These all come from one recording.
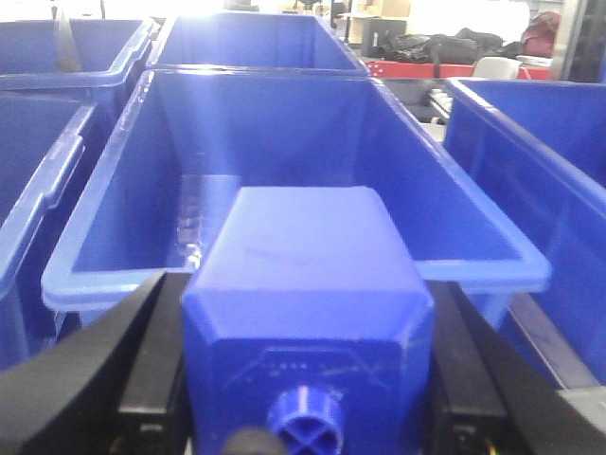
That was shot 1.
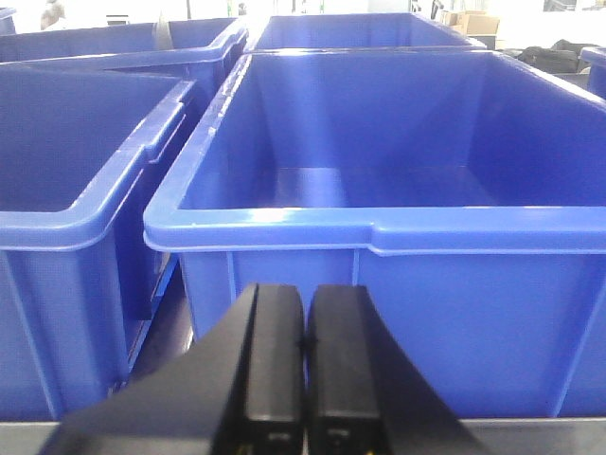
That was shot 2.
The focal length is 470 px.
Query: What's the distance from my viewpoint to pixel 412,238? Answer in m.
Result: The depth is 0.236m.
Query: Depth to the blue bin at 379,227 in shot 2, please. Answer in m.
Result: Estimated at 0.236m.
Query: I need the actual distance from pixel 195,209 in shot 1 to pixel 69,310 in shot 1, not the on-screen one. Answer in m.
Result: Approximately 0.408m.
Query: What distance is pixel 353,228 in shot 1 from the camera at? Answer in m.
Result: 0.100m from the camera.
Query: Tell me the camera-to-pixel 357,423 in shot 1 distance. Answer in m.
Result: Looks like 0.079m.
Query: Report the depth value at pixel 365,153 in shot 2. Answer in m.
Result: Around 0.691m.
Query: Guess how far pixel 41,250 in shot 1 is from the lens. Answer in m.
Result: About 0.361m.
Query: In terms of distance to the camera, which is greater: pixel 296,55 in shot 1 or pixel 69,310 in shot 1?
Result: The more distant is pixel 296,55 in shot 1.
